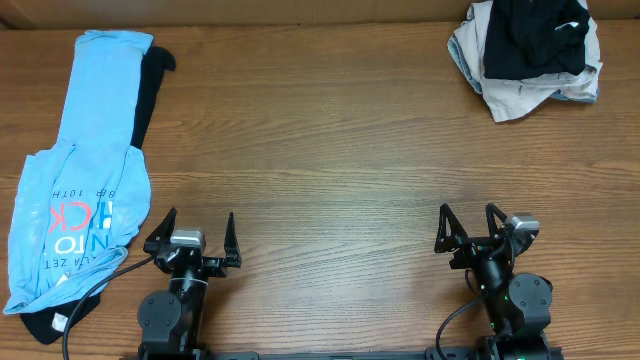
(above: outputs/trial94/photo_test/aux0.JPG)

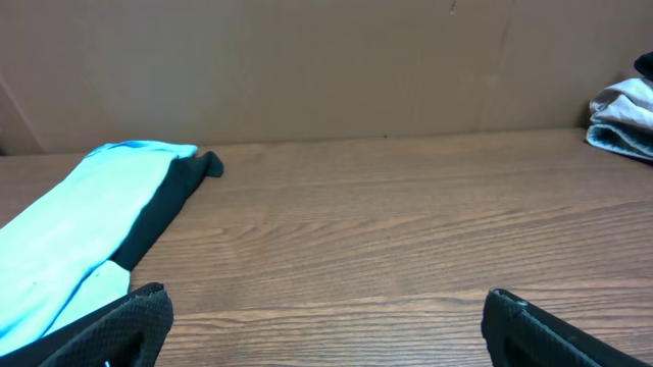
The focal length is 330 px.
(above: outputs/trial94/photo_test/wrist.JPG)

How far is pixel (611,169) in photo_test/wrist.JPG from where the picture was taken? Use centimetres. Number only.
50.6

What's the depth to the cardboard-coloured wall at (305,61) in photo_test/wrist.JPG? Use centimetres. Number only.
53.6

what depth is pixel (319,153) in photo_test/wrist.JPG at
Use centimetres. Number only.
57.7

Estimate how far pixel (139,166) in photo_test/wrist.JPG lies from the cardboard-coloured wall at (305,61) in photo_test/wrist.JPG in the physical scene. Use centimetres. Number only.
30.0

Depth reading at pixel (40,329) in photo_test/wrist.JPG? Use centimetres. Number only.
25.2

